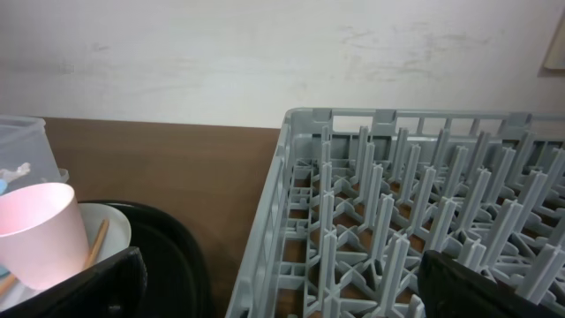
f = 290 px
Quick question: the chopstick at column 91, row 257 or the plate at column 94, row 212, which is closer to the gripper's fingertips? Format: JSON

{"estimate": "chopstick"}

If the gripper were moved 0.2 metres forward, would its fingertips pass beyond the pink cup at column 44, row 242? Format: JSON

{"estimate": true}

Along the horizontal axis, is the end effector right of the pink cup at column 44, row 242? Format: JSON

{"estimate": true}

